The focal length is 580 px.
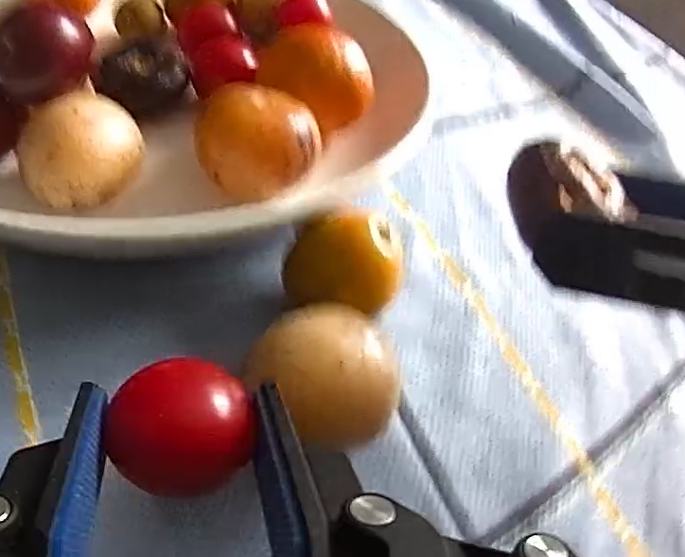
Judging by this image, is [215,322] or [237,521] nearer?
[237,521]

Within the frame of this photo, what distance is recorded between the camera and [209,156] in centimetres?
18.8

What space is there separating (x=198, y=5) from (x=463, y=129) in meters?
0.148

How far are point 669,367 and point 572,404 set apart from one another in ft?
0.195

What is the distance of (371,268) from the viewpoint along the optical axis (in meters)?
0.170

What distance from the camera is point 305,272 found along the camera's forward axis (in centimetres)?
17.4

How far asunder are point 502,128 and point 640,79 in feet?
0.559

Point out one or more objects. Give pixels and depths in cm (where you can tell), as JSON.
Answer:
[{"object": "red tomato", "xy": [179, 427], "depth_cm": 10.4}, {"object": "dark brown mangosteen", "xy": [555, 190], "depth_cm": 13.1}, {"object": "yellow-orange fruit", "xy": [342, 261], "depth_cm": 17.0}, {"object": "white bowl", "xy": [385, 146]}, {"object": "tan fruit", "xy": [324, 375], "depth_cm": 14.6}]

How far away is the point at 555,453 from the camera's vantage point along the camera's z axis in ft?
0.595

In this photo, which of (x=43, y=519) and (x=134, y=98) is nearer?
(x=43, y=519)

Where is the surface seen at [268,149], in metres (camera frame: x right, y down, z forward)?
(-0.023, -0.042, 0.184)

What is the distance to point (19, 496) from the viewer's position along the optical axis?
7.5 cm

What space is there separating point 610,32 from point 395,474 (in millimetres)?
413

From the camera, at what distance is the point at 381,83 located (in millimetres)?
264

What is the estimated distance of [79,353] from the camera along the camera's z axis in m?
0.165

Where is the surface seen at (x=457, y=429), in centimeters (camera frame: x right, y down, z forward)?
(3.8, 4.7, 18.0)

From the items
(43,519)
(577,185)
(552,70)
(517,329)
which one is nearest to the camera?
(43,519)

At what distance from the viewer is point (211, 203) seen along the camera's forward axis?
0.205 m
